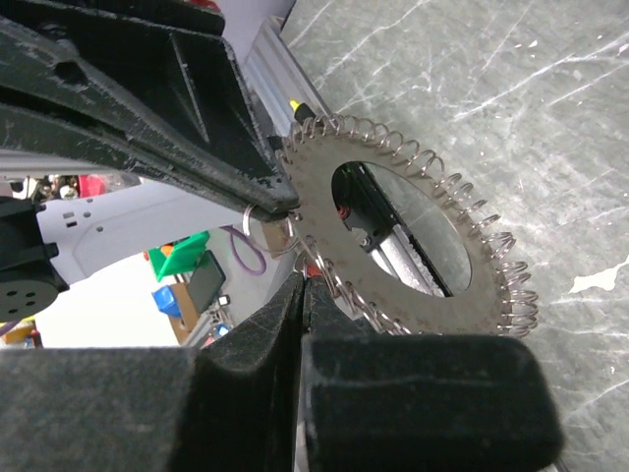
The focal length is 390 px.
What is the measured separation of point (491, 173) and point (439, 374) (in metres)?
0.385

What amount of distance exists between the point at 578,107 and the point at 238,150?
1.018 ft

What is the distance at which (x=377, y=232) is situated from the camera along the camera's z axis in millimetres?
483

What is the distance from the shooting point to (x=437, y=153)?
41.8 cm

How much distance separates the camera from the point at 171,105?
0.471ft

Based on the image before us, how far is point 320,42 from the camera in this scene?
1.721 feet

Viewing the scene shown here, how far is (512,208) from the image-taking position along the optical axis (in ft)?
1.207

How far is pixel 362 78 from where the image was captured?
481 mm

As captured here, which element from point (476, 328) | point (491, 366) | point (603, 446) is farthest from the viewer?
point (603, 446)

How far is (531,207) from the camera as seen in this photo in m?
0.356

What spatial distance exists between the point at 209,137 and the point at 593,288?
34.0 cm

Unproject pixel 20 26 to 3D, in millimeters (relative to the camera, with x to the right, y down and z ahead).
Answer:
(-87, -60, 110)

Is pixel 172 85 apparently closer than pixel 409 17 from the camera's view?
Yes

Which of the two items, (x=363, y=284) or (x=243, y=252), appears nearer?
(x=363, y=284)

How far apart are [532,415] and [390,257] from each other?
1.486 feet

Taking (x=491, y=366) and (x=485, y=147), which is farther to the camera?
(x=485, y=147)

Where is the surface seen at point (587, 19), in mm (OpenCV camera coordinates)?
(214, -173, 309)

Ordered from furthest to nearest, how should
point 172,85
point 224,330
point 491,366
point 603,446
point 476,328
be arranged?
point 224,330
point 603,446
point 476,328
point 172,85
point 491,366

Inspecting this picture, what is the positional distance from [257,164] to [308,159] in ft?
0.197

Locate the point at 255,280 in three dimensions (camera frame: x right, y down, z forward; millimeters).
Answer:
(-124, 88, 719)

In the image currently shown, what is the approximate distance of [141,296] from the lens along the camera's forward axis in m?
2.574

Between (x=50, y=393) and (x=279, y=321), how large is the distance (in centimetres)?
6.4

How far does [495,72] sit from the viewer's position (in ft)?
1.194
